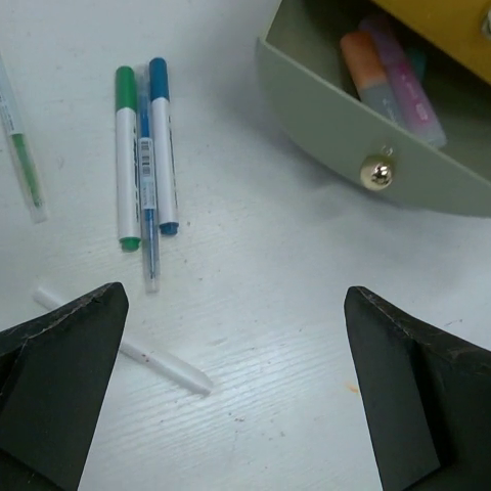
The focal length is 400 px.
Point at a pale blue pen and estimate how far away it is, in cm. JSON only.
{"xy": [147, 169], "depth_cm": 26.5}
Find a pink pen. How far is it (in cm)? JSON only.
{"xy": [417, 112], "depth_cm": 28.8}
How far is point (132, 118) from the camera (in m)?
0.268
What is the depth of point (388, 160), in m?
0.257
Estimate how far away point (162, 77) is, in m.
0.276
